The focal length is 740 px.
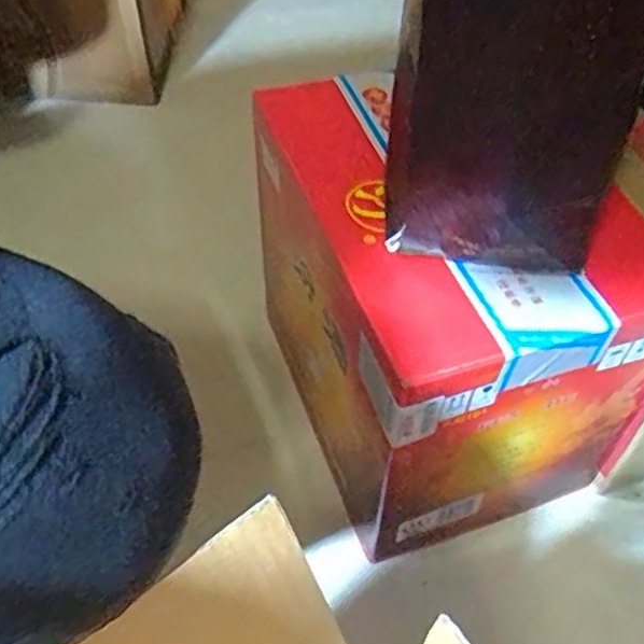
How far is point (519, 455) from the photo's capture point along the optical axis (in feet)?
1.966

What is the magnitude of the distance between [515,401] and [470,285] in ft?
0.297

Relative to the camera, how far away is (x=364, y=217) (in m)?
0.551

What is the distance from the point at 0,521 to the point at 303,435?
577 millimetres

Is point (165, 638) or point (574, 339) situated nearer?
point (165, 638)

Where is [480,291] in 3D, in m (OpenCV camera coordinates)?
(0.111, -0.021, 0.512)

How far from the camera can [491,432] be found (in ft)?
1.807

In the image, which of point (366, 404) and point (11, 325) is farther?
point (366, 404)

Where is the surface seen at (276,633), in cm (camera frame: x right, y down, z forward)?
(-1.8, 12.2, 28.4)

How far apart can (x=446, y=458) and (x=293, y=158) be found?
0.258 m

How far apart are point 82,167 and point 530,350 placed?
0.787 metres

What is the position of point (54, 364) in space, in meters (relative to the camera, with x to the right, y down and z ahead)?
(-0.073, 0.012, 0.212)

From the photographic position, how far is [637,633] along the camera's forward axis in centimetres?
63.0

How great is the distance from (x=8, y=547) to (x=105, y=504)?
26 mm

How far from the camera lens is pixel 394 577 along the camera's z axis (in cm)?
67.7

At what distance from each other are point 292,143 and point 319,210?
0.068 meters

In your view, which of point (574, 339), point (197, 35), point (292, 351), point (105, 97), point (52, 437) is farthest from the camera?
point (197, 35)

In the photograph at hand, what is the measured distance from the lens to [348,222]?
0.551 m

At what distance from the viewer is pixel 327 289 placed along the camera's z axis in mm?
577

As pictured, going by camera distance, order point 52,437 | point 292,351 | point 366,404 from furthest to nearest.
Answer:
point 292,351
point 366,404
point 52,437

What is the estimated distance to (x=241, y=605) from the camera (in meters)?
0.273

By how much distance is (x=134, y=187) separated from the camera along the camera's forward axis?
1065mm

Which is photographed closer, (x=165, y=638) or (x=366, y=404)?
(x=165, y=638)
